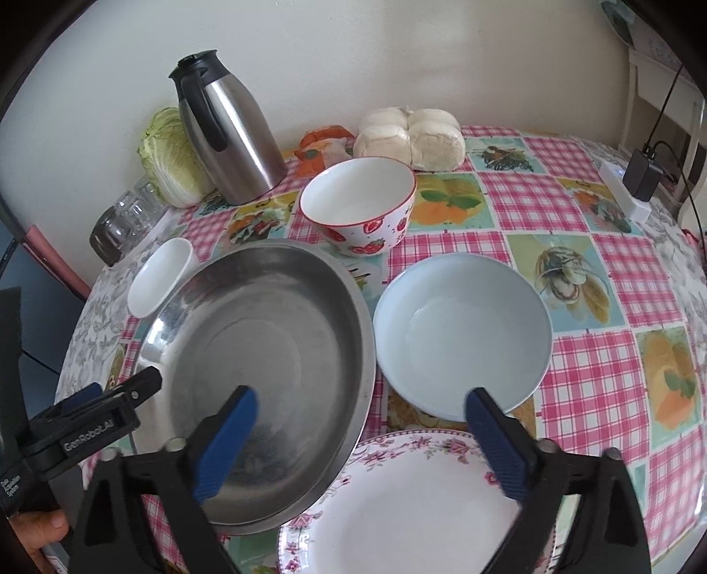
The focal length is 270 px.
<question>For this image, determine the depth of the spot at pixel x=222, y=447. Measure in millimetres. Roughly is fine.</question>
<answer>76 millimetres.</answer>
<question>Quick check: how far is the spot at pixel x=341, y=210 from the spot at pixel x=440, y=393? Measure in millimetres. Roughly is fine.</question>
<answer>224 millimetres.</answer>
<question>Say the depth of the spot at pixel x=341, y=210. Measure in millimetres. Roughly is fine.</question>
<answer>293 millimetres.</answer>
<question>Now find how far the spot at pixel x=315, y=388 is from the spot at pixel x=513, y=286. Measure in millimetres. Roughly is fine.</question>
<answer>154 millimetres.</answer>
